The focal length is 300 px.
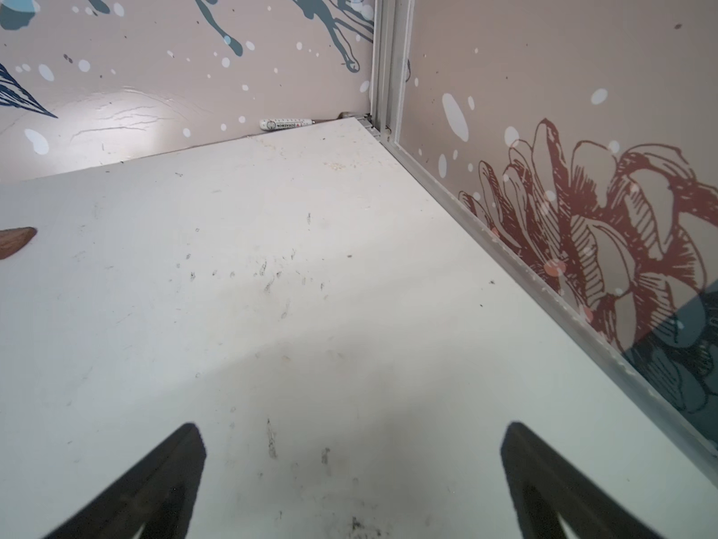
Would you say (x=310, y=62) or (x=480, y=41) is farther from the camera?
(x=310, y=62)

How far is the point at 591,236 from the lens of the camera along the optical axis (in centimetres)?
27.1

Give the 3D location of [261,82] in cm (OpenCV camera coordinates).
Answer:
(-14.3, -25.5, 43.8)

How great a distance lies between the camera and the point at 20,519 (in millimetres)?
151

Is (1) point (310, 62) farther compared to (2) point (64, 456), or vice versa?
(1) point (310, 62)

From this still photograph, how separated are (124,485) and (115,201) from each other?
1.141 feet

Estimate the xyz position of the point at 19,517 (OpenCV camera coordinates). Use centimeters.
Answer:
(-17.5, 11.8, 15.2)

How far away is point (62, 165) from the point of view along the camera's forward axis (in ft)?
1.230

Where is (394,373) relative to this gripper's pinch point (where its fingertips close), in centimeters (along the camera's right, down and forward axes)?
(2.6, 1.7, 11.3)

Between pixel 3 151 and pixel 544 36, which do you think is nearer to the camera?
pixel 544 36

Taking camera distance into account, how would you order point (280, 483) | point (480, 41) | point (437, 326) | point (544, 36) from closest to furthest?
point (280, 483), point (437, 326), point (544, 36), point (480, 41)

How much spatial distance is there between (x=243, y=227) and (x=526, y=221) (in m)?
0.295

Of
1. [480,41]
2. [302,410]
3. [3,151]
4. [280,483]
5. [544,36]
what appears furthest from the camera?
[3,151]

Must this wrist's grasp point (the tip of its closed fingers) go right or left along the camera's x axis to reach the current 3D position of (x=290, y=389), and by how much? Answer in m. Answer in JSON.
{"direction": "left", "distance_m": 0.043}

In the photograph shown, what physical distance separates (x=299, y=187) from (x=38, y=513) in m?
0.298

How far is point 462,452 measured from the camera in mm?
179

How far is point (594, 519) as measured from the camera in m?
0.063

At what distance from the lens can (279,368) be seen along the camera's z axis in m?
0.208

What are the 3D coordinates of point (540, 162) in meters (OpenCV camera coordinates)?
(0.174, -0.096, 0.295)

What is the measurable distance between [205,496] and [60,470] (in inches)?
3.33

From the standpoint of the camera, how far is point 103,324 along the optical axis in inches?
8.80

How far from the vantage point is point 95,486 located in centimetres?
16.1

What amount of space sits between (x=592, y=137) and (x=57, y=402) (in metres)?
0.424

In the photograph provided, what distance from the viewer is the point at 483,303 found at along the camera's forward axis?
9.79 inches

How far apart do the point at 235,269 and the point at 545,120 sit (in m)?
0.306

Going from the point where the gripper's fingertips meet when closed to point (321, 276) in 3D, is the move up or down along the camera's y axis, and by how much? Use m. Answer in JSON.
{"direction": "up", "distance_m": 0.044}

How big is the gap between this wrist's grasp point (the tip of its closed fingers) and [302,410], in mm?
106
